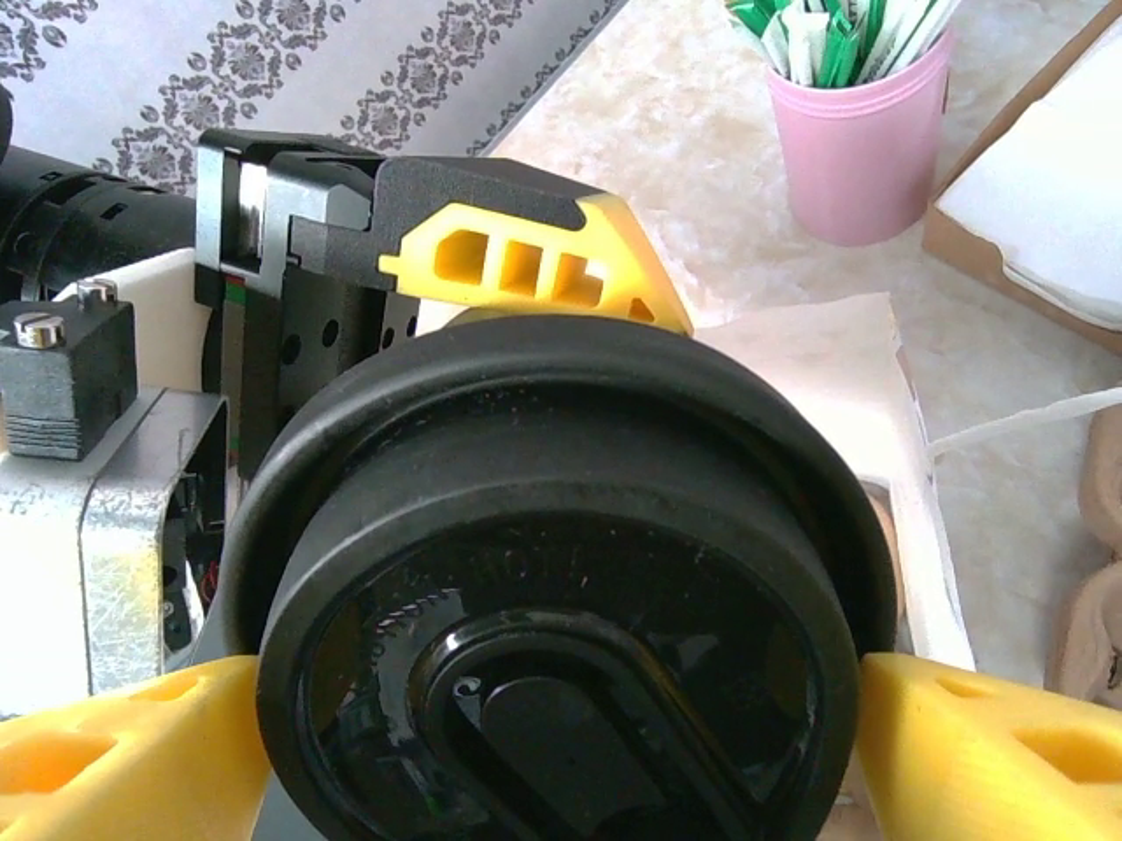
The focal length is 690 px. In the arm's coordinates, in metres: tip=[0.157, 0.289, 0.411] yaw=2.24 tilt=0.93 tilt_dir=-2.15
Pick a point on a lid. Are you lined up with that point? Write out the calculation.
Lid: at (544, 526)
Spot straight below the gripper: (566, 688)
Error right in the image ≈ 0.011 m, after correcting for the viewing angle (in raw pixels, the point is left of the landing spot)
Error up in the image ≈ 0.013 m
Image right, in the arm's axes = (cos(yaw), sin(yaw)) = (cos(2.24), sin(2.24)) = (-0.620, 0.784)
Image up, in the arm's axes = (-sin(yaw), cos(yaw)) = (-0.784, -0.620)
Move = error right · image right + error up · image up = 0.011 · (-0.620, 0.784) + 0.013 · (-0.784, -0.620) = (-0.017, 0.001) m
Target = tip + move = (0.157, 0.289) + (-0.017, 0.001) = (0.140, 0.290) m
Distance to move = √((-0.017)² + 0.001²) = 0.017 m
Lined up (within 0.02 m)? 0.017 < 0.02, so yes
